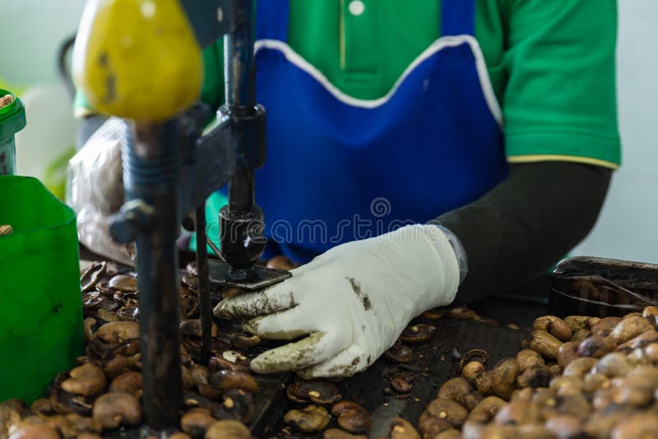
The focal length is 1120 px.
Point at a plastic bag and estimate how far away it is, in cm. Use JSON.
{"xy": [99, 190], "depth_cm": 115.7}
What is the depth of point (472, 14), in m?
1.255
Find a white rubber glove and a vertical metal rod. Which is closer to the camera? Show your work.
White rubber glove: at (349, 302), depth ~ 99.4 cm
Vertical metal rod: at (157, 267), depth ~ 80.7 cm
Depths: 80.7 < 99.4
Answer: vertical metal rod
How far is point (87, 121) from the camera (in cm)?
141.2
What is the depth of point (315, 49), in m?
1.285
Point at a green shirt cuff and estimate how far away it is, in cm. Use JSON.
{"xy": [563, 148], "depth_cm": 124.1}
